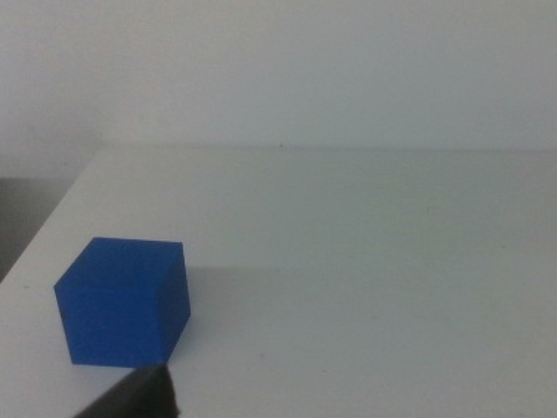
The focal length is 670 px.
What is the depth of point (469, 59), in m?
0.59
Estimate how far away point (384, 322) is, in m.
0.40
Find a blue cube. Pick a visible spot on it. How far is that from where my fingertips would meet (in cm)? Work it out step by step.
Where the fingertips would meet: at (393, 397), depth ≈ 11.9 cm
Blue cube: at (123, 302), depth ≈ 34.3 cm
Forward = object depth - fingertip depth = 34.3 - 11.9 = 22.4 cm
Right of the fingertips ≈ -13.1 cm
Down from the fingertips ≈ 0.5 cm
Straight-line distance = sqrt(forward^2 + right^2 + down^2) = sqrt(22.4^2 + (-13.1)^2 + 0.5^2) = 26.0 cm
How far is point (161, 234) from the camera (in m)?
0.49
